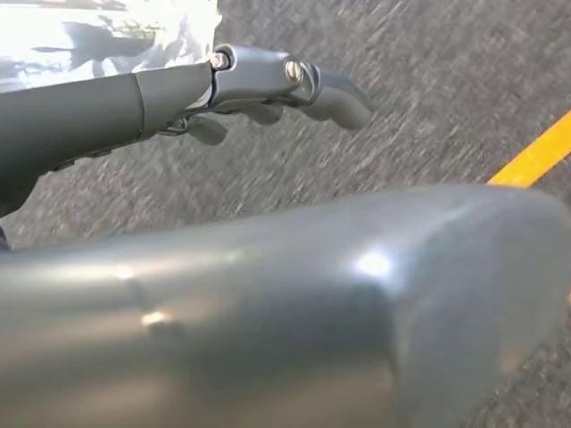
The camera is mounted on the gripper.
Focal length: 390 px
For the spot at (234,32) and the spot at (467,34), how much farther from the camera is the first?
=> 0.124m.
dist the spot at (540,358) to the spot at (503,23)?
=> 0.490m.
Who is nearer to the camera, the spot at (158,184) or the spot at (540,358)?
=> The spot at (540,358).
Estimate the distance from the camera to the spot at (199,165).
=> 0.731m.
